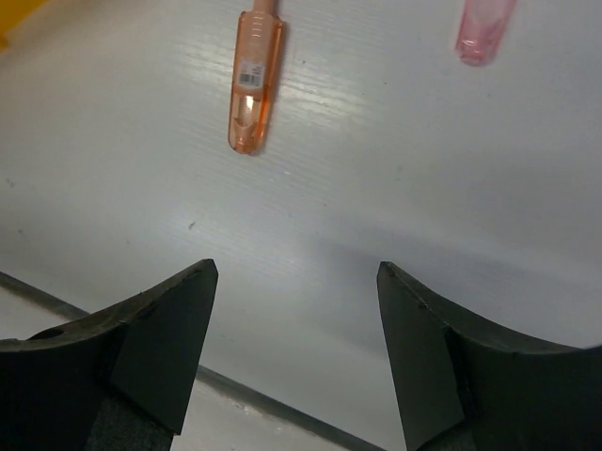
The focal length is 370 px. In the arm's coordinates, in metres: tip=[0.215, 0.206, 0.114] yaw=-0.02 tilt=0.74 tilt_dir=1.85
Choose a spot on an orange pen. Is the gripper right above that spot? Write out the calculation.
Orange pen: at (254, 80)
Spot straight below the gripper: (340, 227)
Gap right in the picture ≈ -0.050 m
Gap up in the picture ≈ 0.090 m
Picture right, in the arm's axes = (cos(yaw), sin(yaw)) = (cos(-0.02), sin(-0.02)) = (1.000, -0.020)
Picture up, in the arm's axes = (-sin(yaw), cos(yaw)) = (0.020, 1.000)
Move = gap right × picture right + gap up × picture up = -0.050 × (1.000, -0.020) + 0.090 × (0.020, 1.000) = (-0.048, 0.091) m
Goal = tip + move = (0.215, 0.206) + (-0.048, 0.091) = (0.167, 0.297) m
Length of the move = √((-0.048)² + 0.091²) = 0.103 m
Lined up (within 0.02 m)? 0.103 ≥ 0.02, so no
